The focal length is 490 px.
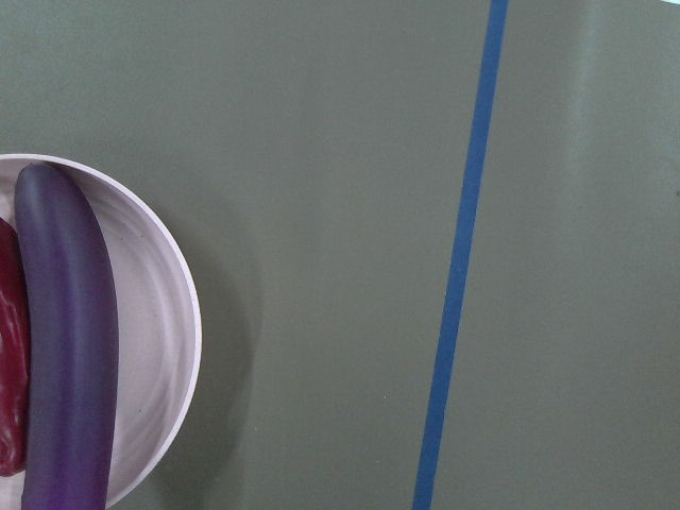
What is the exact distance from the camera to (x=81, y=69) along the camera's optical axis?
29.6 cm

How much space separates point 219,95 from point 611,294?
25.5 cm

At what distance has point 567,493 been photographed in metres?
0.272

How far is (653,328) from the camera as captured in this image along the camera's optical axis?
0.278 meters

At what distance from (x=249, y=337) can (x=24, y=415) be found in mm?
118

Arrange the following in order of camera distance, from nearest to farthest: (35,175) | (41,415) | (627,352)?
(41,415) → (35,175) → (627,352)

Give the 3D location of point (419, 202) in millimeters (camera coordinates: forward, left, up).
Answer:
(286, -46, 32)

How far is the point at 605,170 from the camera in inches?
11.23

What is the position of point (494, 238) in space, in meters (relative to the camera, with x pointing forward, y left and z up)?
(0.283, -0.089, 0.011)

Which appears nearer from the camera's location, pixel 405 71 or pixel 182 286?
pixel 182 286

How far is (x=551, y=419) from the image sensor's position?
0.276m

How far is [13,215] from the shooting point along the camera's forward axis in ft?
0.923

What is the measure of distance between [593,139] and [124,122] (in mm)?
276

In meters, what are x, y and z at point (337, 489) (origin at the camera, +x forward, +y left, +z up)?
(0.275, 0.001, -0.129)

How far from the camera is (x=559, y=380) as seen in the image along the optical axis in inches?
10.91

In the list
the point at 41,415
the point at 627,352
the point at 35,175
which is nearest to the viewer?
the point at 41,415

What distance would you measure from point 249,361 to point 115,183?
0.395 ft

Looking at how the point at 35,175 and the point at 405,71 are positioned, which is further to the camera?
the point at 405,71

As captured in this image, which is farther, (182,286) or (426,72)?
(426,72)

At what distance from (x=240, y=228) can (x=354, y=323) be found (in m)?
0.086

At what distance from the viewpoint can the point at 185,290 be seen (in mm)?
261

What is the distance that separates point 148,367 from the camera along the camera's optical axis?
10.85 inches

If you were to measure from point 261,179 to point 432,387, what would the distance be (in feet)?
0.508
